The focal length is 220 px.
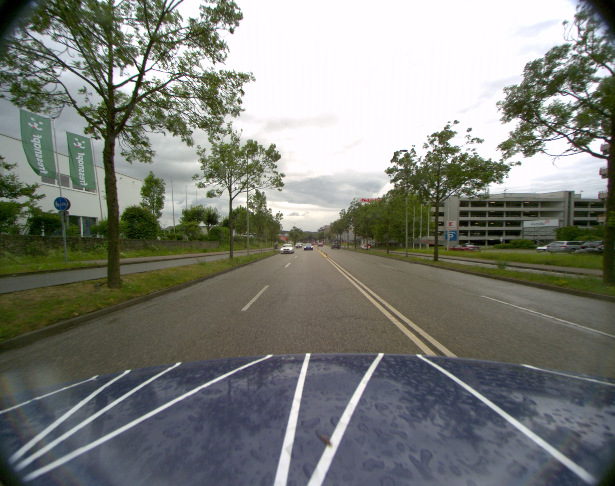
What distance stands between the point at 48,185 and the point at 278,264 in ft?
75.2

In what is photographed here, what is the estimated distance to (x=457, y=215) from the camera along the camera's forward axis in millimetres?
63345

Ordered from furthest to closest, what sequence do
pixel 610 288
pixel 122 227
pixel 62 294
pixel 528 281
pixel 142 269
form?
pixel 122 227 → pixel 142 269 → pixel 528 281 → pixel 610 288 → pixel 62 294

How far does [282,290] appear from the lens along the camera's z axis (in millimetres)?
7771

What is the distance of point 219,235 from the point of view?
117 ft

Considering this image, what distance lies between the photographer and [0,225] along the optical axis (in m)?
11.0

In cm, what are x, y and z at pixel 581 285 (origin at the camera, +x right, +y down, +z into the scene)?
(935, 136, 739)

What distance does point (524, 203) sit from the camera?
225 feet

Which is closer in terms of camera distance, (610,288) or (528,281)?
(610,288)

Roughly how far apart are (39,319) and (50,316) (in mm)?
241

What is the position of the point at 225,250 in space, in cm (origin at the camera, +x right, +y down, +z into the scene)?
(-1294, 77, 3344)

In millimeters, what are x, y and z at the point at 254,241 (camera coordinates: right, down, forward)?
(-15335, -1188, 61573)

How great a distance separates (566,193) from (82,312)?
10522cm

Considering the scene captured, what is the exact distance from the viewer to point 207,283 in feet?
31.7

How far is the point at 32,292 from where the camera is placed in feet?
19.1

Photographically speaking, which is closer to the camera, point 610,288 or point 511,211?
point 610,288

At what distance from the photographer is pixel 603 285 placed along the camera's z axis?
22.1 feet

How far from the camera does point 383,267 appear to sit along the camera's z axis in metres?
14.6

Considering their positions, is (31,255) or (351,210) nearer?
(31,255)

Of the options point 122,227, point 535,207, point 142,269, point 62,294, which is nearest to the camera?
point 62,294

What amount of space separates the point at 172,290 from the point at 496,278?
44.3 ft

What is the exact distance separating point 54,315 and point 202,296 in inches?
127

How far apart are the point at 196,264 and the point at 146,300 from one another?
604cm
